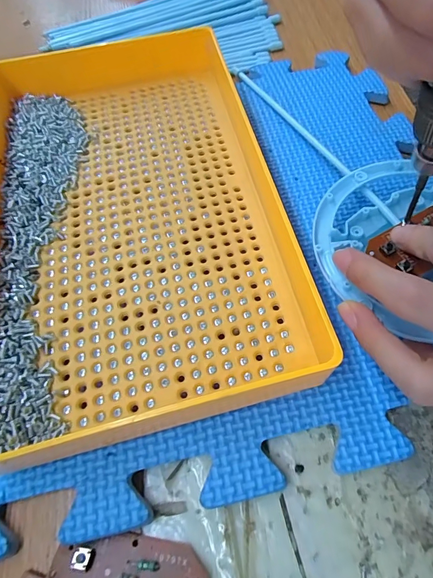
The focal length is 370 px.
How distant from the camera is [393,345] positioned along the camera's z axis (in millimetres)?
137

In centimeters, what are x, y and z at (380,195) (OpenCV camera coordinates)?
(9.0, -5.2, 19.0)

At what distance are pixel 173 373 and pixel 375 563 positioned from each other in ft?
0.35

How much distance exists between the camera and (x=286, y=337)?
16.5cm

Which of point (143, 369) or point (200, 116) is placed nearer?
point (143, 369)

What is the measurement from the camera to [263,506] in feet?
0.50

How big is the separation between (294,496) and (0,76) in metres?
0.30

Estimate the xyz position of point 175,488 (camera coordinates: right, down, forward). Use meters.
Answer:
(-0.016, 0.083, 0.161)

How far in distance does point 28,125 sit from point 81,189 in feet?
0.21

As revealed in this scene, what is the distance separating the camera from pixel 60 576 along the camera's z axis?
15.0cm

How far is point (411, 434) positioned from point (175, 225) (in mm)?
153

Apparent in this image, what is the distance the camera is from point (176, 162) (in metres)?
0.22

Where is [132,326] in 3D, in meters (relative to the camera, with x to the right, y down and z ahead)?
(-0.038, 0.016, 0.177)

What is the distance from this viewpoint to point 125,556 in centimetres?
15.0

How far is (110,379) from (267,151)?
168 mm

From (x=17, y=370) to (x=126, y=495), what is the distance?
0.07 meters

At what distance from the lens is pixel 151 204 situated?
0.21m

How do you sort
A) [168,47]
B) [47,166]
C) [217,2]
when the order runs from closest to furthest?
[47,166]
[168,47]
[217,2]

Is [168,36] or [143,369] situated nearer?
[143,369]

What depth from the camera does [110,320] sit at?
17.9 cm

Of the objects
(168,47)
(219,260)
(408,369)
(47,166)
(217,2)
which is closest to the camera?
(408,369)

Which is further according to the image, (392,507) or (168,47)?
(168,47)

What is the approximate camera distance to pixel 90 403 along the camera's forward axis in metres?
0.16
